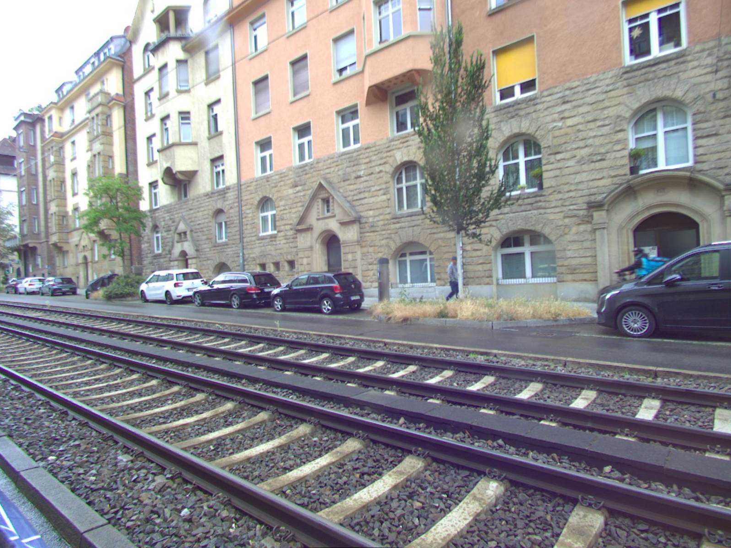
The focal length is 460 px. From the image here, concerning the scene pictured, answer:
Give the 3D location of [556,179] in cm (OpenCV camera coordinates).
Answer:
(621, -299, 1501)

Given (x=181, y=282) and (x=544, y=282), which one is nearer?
(x=544, y=282)

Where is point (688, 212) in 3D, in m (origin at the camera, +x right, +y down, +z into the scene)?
(8.98, -1.68, 12.90)

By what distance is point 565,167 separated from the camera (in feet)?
48.6

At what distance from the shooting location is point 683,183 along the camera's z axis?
12.9 metres

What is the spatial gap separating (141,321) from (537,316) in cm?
1229

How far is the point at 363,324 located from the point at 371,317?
1.83 metres

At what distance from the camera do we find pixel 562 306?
41.4 ft

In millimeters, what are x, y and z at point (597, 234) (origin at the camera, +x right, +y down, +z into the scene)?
(7146, -1199, 14215)

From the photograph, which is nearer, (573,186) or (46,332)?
(46,332)

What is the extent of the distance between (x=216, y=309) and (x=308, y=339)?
432 inches

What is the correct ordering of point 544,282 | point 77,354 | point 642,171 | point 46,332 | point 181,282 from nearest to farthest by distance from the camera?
point 77,354 < point 46,332 < point 642,171 < point 544,282 < point 181,282

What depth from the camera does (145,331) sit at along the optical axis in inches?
509

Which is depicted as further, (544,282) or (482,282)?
(482,282)

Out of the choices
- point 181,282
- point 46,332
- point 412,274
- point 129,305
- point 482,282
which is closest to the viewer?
point 46,332

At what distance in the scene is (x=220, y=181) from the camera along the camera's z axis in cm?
2775

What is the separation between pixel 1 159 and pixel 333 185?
72369 millimetres

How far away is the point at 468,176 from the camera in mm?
12327

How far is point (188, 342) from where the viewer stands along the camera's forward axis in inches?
427

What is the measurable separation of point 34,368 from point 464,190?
11.0m

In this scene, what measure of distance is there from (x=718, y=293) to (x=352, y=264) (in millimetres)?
13812

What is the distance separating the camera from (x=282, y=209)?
77.7 ft

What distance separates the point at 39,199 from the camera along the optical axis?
50396 mm
